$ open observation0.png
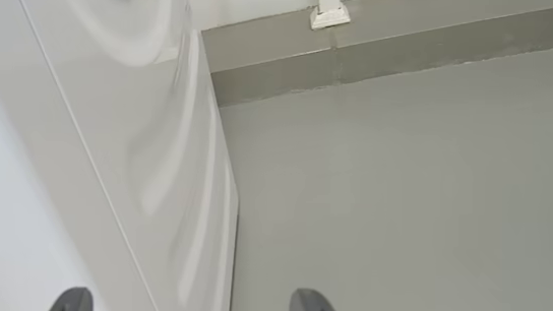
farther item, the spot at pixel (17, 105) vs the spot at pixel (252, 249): The spot at pixel (252, 249).
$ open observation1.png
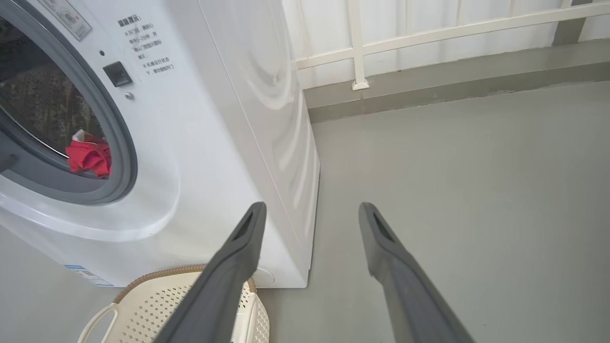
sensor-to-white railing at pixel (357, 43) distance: 783 mm.
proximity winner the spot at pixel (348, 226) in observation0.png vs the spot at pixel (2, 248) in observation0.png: The spot at pixel (2, 248) in observation0.png.
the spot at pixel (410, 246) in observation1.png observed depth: 448 mm.
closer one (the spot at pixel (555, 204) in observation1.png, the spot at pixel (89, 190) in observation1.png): The spot at pixel (89, 190) in observation1.png.
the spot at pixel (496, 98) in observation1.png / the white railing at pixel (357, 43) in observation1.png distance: 466 mm.
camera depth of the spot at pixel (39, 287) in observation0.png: 207 mm.
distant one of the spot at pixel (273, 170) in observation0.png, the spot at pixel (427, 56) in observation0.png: The spot at pixel (427, 56) in observation0.png.
